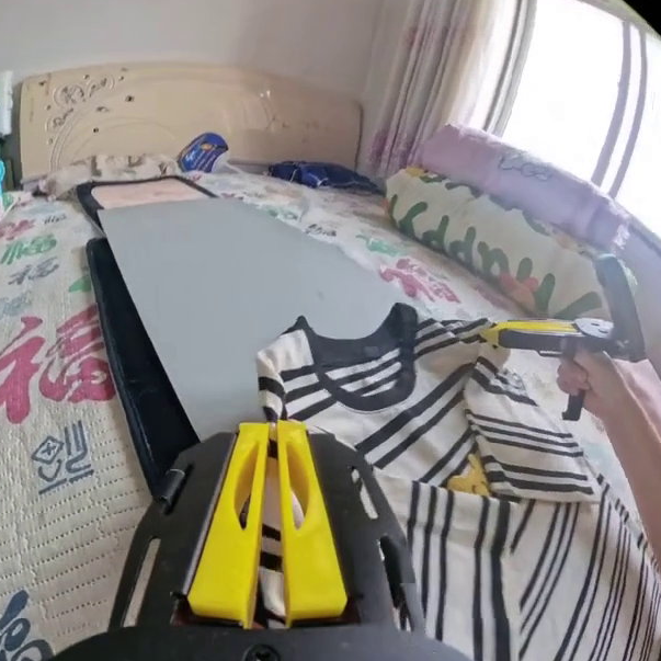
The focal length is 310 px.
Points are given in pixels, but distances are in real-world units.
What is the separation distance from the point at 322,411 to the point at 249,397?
7.9cm

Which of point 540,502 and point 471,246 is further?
point 471,246

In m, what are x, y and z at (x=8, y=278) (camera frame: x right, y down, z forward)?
(-0.659, -0.173, 0.429)

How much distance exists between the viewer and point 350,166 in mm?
2288

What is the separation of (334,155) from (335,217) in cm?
137.2

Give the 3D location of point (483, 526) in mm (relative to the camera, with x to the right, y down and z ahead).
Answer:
(152, 166, 230)

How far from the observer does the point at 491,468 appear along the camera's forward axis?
0.304m

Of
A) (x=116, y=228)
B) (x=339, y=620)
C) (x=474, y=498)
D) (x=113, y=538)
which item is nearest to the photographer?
(x=339, y=620)

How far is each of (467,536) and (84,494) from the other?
1.141 feet

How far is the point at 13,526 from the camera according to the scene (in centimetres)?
12.7

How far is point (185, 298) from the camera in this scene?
439 mm

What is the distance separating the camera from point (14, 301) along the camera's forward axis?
37.5 centimetres

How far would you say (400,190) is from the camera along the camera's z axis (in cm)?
133.6

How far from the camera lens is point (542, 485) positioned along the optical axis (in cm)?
32.2

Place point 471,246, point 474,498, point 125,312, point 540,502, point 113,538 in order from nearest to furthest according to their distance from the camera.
point 113,538 < point 474,498 < point 540,502 < point 125,312 < point 471,246

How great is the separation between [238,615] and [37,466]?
294 mm

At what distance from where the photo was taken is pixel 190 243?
0.632m

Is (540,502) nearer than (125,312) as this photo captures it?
Yes

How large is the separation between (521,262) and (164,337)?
1.084m

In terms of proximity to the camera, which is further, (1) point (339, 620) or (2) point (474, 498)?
(2) point (474, 498)

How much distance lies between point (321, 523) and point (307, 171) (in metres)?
1.940

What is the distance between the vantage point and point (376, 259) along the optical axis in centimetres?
84.5

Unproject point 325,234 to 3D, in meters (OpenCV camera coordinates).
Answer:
(-0.010, -0.288, 0.922)
